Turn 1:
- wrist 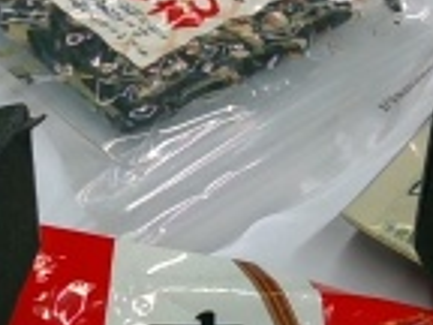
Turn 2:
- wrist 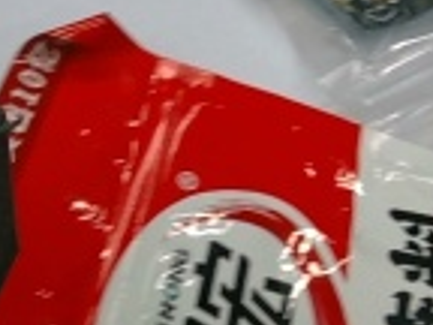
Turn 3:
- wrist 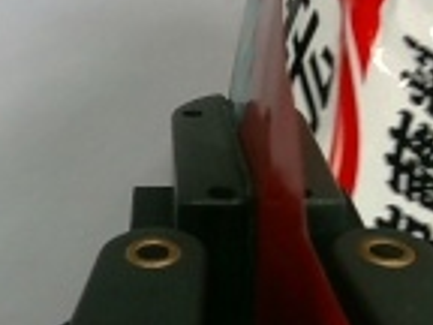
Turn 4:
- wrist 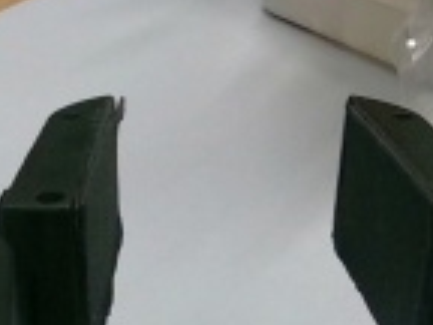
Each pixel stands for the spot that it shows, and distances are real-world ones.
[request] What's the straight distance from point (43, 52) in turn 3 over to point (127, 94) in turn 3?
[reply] ~2.7 centimeters
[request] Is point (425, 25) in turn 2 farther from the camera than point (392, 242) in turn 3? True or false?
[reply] true
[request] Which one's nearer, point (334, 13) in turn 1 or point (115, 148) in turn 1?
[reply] point (115, 148) in turn 1
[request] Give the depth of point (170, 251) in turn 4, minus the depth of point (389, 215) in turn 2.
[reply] 14.4 centimeters
